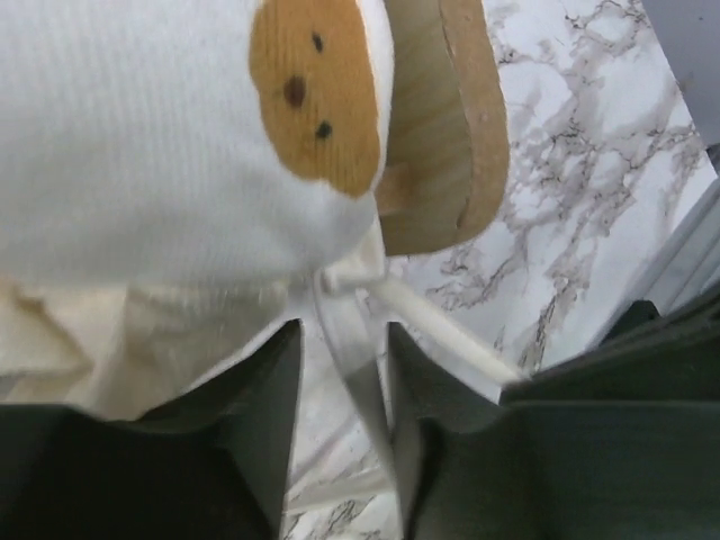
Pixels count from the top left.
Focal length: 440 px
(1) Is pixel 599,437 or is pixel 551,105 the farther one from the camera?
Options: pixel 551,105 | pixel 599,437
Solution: pixel 551,105
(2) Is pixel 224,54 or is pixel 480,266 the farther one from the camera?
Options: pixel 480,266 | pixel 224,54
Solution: pixel 480,266
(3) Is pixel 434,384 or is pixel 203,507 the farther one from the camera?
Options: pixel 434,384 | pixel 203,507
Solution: pixel 434,384
